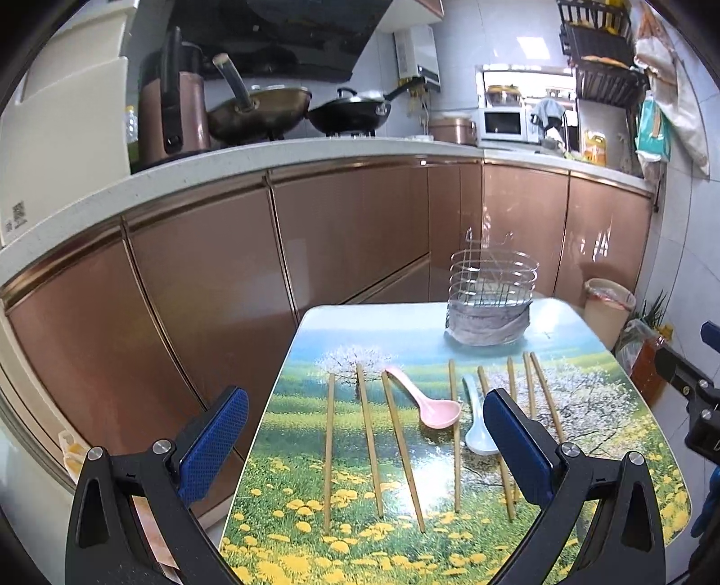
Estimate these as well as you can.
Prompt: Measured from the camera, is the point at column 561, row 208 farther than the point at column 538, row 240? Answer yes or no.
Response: No

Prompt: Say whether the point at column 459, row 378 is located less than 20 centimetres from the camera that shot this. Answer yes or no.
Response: No

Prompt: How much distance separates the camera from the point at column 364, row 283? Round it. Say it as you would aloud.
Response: Seventy-one centimetres

